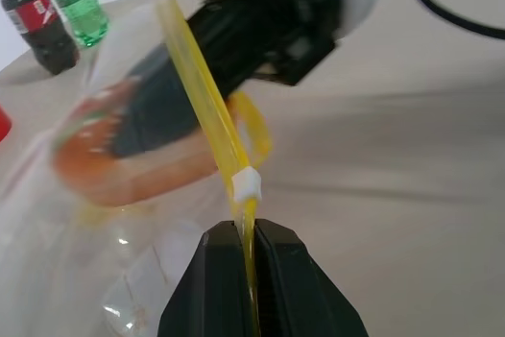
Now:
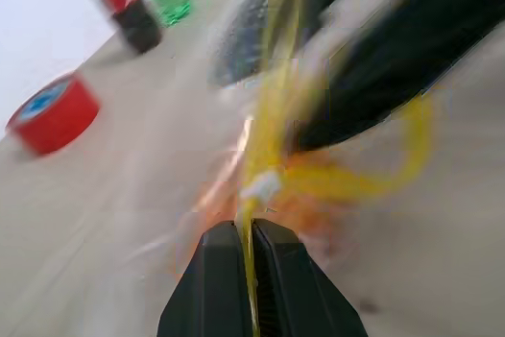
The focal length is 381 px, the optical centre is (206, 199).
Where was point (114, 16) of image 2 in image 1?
[28, 34]
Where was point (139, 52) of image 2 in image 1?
[53, 72]
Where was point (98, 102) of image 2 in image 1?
[9, 119]
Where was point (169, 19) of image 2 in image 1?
[85, 42]
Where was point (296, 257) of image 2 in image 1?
on the gripper
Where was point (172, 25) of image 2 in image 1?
[88, 48]
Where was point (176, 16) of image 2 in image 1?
[92, 40]
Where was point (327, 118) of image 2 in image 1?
moved
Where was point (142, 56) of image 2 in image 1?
[57, 76]
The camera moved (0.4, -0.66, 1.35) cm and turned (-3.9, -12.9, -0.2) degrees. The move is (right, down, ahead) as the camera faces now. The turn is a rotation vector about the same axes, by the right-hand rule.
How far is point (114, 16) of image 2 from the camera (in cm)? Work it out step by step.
Same point in image 1: (28, 34)
Lens distortion: small
Corrected for the turn = (28, 34) rotated by (3.9, 12.9, 0.2) degrees = (121, 16)
Disparity in x = 121 - 114 = 7 px, too small to triangulate
Depth ~ 49.6 cm
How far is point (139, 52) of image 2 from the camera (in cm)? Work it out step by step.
Same point in image 1: (53, 72)
Lens distortion: small
Corrected for the turn = (53, 72) rotated by (3.9, 12.9, 0.2) degrees = (144, 51)
Disparity in x = 144 - 139 = 5 px, too small to triangulate
Depth ~ 53.7 cm
